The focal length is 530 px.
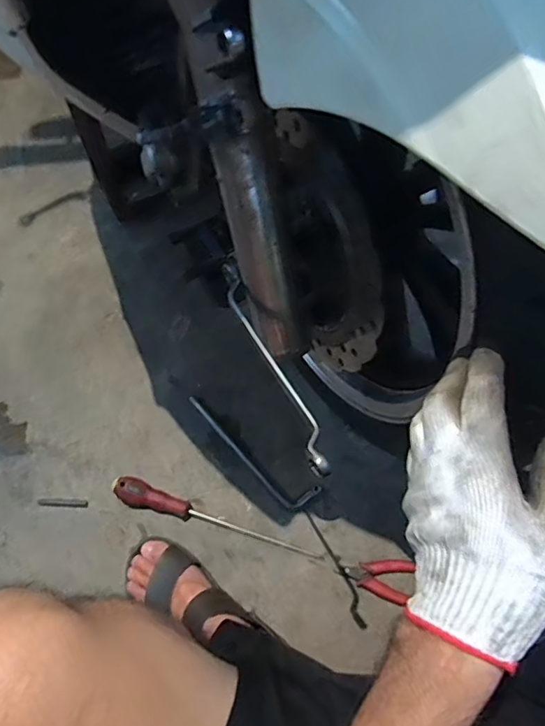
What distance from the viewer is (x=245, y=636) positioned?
1.434 ft

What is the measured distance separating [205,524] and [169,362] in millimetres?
280

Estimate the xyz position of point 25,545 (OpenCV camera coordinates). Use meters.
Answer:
(-0.359, 0.265, 0.771)

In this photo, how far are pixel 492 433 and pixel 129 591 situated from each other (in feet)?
1.944

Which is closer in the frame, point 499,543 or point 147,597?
point 499,543

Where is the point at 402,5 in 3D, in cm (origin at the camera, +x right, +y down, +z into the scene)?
(5.7, -15.6, 23.5)

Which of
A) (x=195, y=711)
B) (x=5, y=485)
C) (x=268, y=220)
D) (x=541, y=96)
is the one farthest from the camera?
(x=5, y=485)

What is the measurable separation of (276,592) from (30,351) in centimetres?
57.3

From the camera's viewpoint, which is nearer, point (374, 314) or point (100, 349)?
point (374, 314)

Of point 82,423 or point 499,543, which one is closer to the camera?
point 499,543

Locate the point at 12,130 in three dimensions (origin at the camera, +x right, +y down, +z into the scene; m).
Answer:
(-0.561, -0.501, 1.159)

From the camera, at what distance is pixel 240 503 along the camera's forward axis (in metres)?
0.791

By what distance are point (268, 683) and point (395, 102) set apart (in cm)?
40.0

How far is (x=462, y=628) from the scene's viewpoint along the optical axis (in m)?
0.270

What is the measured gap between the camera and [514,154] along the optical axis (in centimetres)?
23.0

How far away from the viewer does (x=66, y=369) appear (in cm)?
90.1

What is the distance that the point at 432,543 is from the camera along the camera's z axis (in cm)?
29.6

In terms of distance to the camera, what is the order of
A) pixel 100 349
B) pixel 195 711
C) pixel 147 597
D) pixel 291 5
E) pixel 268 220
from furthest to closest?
pixel 100 349, pixel 147 597, pixel 268 220, pixel 195 711, pixel 291 5

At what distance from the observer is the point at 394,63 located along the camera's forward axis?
9.62 inches

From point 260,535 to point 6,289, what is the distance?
0.647m

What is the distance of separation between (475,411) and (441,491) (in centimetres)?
4.9

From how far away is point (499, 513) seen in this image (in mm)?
271

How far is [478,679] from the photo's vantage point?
0.863 feet
